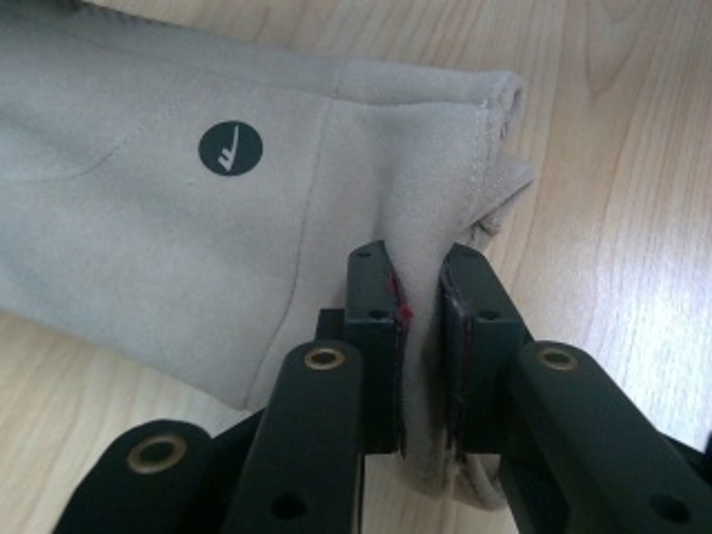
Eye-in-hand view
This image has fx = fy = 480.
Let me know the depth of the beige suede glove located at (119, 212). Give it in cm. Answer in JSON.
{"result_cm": 16.1}
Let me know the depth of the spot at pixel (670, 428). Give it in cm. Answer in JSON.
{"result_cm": 11.9}
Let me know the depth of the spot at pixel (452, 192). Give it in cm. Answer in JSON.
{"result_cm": 11.4}
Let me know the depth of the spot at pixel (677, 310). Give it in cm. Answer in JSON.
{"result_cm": 12.7}
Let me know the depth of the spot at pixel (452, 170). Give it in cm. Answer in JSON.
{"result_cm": 11.7}
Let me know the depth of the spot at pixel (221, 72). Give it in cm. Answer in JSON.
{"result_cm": 17.1}
